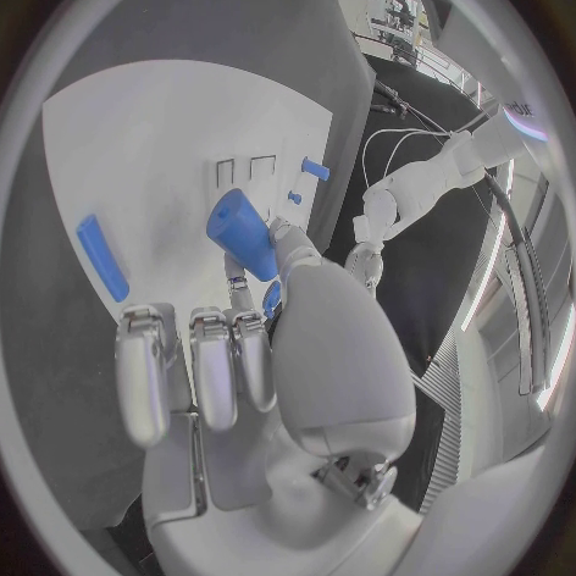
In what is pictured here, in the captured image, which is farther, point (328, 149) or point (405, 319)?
point (405, 319)

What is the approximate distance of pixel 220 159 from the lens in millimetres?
124

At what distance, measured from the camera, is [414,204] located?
0.275 metres

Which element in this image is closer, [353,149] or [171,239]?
[171,239]

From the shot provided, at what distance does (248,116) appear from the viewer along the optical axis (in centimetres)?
12.5

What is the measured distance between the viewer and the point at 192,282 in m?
0.158

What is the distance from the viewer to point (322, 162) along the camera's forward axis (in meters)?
0.329

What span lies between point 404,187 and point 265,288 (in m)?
0.354

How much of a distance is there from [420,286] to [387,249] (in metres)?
0.291

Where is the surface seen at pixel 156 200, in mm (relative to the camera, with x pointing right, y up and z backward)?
(-96, 52, -91)

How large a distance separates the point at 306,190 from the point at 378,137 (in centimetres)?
65.0

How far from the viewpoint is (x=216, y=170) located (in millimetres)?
127

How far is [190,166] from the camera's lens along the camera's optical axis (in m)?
0.104

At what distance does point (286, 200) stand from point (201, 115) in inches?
6.93

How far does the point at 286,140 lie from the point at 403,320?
116.0cm

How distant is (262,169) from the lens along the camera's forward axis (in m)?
0.160

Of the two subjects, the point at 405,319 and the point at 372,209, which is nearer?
the point at 372,209

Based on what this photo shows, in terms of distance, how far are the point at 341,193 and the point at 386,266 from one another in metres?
0.550

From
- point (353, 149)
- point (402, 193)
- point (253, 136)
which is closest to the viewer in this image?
point (253, 136)

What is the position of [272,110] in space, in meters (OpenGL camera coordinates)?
(-0.016, 0.161, -0.144)

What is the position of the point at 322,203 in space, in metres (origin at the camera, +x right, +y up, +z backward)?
(0.102, 0.198, -0.451)

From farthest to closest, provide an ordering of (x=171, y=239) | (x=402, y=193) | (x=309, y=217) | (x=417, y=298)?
(x=417, y=298) → (x=309, y=217) → (x=402, y=193) → (x=171, y=239)

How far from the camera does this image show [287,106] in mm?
159
